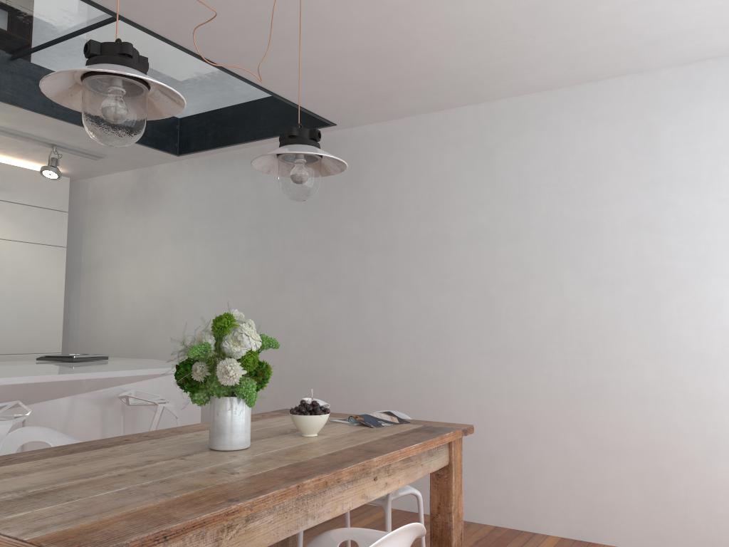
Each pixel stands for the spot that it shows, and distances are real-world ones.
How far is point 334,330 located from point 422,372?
714mm

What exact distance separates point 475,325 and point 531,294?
0.39m

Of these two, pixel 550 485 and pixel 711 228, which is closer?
pixel 711 228

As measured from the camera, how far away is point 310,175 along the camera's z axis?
237cm

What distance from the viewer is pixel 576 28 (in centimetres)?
292

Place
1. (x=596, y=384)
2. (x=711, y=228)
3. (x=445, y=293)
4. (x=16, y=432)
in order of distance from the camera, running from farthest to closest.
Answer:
(x=445, y=293)
(x=596, y=384)
(x=711, y=228)
(x=16, y=432)

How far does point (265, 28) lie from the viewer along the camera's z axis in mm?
2927

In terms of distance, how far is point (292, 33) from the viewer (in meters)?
2.98

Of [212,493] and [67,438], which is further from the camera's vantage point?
[67,438]

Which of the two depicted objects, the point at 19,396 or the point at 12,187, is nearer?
the point at 19,396

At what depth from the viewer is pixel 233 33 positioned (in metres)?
2.99

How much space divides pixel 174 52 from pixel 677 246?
3097 mm

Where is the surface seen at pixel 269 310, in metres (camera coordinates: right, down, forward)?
(-0.69, 0.27, 4.61)

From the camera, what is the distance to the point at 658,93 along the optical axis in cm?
335

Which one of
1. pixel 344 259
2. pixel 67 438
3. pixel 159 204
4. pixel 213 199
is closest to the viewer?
pixel 67 438

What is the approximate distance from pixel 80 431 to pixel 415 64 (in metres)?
2.72

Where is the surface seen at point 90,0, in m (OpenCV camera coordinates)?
(-1.17, -1.16, 2.69)

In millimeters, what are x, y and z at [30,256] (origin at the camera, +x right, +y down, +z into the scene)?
(-2766, -139, 5235)

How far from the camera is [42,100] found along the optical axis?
4.08m

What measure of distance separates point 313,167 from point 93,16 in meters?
1.93

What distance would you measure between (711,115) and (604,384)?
1.49 metres

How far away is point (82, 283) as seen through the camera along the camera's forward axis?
18.9ft

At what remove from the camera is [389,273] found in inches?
162
